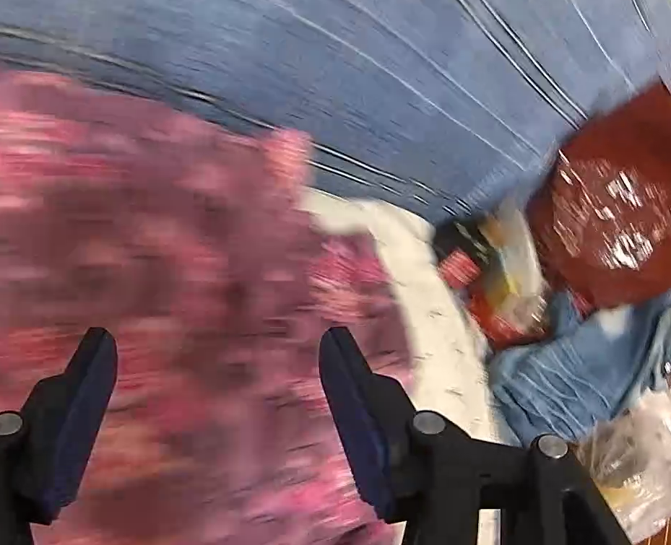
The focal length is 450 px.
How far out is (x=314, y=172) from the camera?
35.7cm

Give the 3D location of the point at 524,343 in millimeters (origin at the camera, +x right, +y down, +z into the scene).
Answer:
(218, 82, 471)

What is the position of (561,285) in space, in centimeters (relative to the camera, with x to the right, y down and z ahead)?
(26.4, 2.1, 46.5)

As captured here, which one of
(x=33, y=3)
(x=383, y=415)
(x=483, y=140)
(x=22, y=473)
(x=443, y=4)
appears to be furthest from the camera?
(x=483, y=140)

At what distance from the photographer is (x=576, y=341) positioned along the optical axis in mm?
465

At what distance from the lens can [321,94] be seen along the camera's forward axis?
29.0 centimetres

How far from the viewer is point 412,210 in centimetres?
46.9

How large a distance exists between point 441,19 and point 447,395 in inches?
12.54

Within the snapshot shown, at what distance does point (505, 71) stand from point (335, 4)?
18.4 cm

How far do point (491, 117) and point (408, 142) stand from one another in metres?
0.092

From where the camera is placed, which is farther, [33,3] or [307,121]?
[307,121]

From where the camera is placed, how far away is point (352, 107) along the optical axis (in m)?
0.314

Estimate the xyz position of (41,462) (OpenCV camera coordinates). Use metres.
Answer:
(-0.048, 0.035, 0.060)

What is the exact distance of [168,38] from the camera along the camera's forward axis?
21.2 centimetres

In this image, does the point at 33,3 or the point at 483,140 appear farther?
the point at 483,140

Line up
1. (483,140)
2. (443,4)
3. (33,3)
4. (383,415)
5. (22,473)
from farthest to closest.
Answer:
(483,140) → (443,4) → (33,3) → (383,415) → (22,473)

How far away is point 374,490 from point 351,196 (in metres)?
0.347

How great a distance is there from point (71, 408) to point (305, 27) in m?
0.249

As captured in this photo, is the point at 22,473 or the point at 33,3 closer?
the point at 22,473

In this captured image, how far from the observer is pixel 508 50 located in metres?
0.324

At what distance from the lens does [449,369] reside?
0.418m

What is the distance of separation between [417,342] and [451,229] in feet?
0.471

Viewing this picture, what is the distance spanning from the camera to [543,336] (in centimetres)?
47.1
